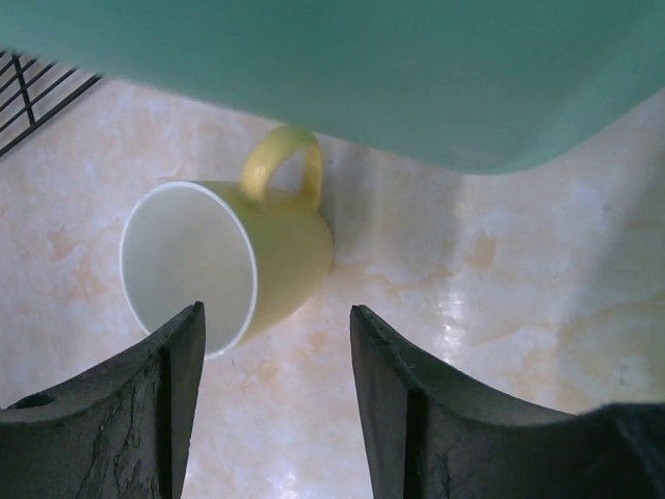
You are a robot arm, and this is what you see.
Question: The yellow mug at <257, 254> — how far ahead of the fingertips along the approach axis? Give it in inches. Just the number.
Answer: 1.4

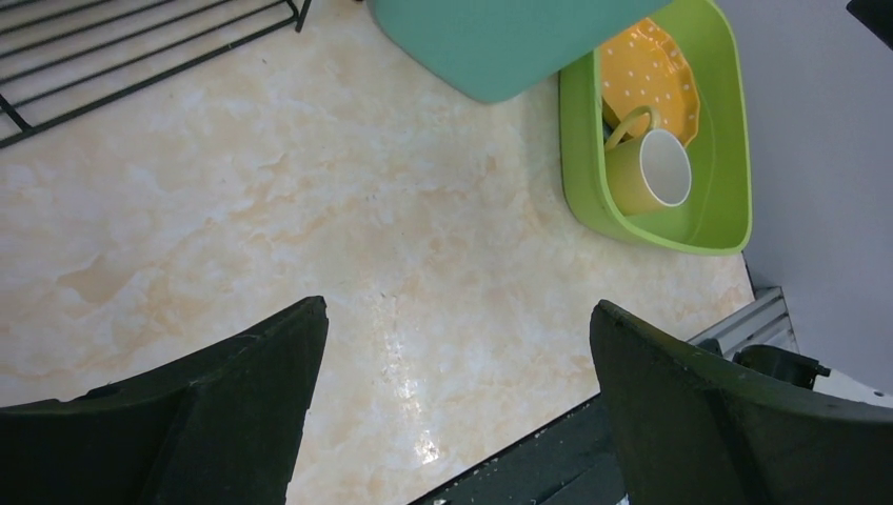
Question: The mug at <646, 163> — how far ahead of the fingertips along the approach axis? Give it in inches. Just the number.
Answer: 12.0

